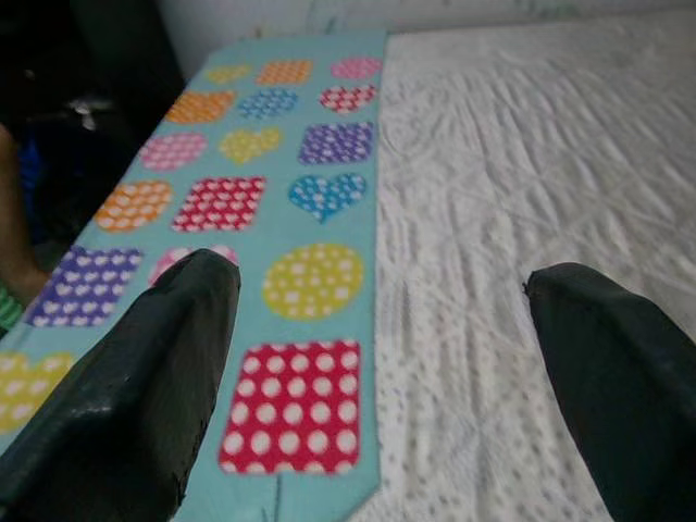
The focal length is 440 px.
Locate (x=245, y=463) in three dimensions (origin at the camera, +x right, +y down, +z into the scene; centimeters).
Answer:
(-9.7, 19.5, 42.0)

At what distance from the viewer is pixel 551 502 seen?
37.1 cm

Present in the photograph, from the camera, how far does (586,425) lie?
0.081 meters

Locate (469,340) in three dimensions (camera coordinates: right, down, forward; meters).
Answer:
(0.134, 0.093, 0.493)

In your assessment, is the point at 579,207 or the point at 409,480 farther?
the point at 579,207

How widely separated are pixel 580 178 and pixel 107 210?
2.545 ft

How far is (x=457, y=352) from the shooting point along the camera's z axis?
0.485 metres

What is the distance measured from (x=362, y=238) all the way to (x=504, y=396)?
28.9cm

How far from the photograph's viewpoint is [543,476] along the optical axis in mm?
386

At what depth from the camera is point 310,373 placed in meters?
0.484

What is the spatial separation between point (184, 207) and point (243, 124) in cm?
27.4

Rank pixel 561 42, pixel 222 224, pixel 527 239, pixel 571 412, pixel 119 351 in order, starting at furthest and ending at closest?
pixel 561 42 → pixel 222 224 → pixel 527 239 → pixel 571 412 → pixel 119 351

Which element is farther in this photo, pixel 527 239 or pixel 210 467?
pixel 527 239

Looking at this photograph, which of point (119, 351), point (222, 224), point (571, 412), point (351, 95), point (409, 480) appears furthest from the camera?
point (351, 95)

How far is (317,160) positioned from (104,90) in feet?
2.056

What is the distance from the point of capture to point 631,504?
70 millimetres

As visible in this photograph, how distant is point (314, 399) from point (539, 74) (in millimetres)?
870

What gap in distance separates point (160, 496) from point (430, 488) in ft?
1.238

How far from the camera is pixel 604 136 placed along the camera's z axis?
75.7cm

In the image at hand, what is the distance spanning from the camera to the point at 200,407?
3.12 inches

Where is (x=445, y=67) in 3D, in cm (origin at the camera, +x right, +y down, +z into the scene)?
(22.9, -44.7, 104.3)

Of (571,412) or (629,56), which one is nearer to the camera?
(571,412)

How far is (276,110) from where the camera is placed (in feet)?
3.150
